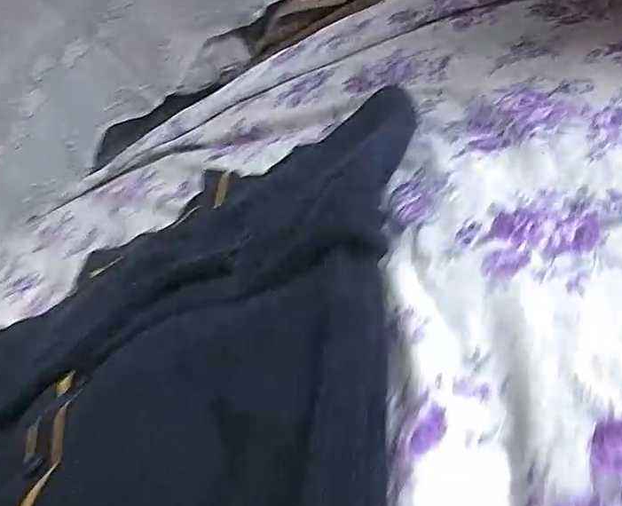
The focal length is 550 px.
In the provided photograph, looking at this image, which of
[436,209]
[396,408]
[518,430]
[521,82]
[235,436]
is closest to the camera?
[518,430]

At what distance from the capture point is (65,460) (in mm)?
208

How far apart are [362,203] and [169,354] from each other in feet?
0.33

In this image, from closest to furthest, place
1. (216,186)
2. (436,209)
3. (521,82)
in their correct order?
1. (436,209)
2. (521,82)
3. (216,186)

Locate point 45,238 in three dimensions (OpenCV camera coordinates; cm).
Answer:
(-33.7, -3.2, 64.6)

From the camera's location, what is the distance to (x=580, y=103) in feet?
0.75

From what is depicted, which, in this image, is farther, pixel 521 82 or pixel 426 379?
pixel 521 82

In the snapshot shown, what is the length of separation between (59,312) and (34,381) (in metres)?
0.10

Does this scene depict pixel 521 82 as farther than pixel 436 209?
Yes

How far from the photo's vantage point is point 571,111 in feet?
0.75

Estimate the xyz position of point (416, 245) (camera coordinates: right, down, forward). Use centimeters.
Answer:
(4.0, -0.4, 20.8)

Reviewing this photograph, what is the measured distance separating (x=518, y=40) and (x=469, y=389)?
0.28m

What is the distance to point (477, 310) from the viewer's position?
162 millimetres

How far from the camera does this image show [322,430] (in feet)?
0.49

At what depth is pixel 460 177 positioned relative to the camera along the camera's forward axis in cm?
22.9

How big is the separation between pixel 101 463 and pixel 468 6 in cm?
39.8

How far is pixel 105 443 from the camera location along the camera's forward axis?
20.3 centimetres

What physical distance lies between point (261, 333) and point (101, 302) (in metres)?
0.17

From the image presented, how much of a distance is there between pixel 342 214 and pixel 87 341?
0.17 metres

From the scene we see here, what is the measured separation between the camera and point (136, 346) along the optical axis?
0.24m

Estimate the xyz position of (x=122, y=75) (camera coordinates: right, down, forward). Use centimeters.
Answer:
(-27.2, -27.7, 76.0)

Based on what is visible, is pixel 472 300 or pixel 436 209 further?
pixel 436 209

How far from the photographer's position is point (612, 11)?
297 mm
